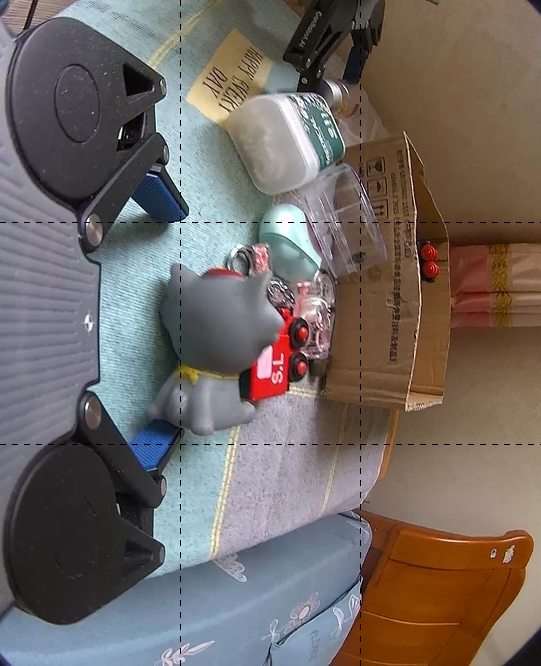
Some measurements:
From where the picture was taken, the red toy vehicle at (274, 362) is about 17.0 centimetres away.
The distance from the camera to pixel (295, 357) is 18.4 centimetres.
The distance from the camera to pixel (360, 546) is 68.6 centimetres.
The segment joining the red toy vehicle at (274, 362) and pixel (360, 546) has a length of 86.3 centimetres.
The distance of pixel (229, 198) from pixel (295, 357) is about 10.5 centimetres.
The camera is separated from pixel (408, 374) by 20.3 centimetres.
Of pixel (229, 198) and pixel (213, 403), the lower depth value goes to pixel (213, 403).
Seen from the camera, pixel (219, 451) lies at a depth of 17.8 centimetres.
